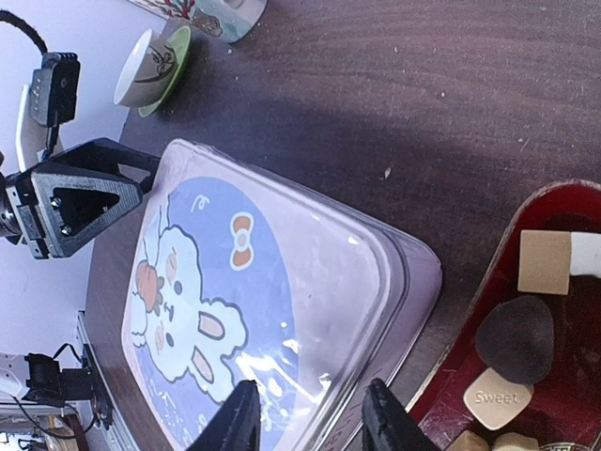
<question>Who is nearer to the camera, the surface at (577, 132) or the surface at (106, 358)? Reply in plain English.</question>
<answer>Of the surface at (577, 132) and the surface at (106, 358), the shallower in depth is the surface at (577, 132).</answer>
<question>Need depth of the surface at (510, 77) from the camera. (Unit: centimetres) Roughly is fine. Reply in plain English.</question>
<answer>The surface at (510, 77) is at a depth of 13 centimetres.</answer>
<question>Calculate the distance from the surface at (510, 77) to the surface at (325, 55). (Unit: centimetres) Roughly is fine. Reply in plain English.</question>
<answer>Measured point to point, the surface at (510, 77) and the surface at (325, 55) are 13 centimetres apart.</answer>
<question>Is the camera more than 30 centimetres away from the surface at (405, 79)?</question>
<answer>no</answer>
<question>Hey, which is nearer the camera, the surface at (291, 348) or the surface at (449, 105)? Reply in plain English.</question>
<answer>In the depth comparison of the surface at (291, 348) and the surface at (449, 105), the closer one is the surface at (291, 348).</answer>
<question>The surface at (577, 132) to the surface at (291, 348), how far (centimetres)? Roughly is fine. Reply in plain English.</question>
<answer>The actual distance between the surface at (577, 132) and the surface at (291, 348) is close to 15 centimetres.</answer>
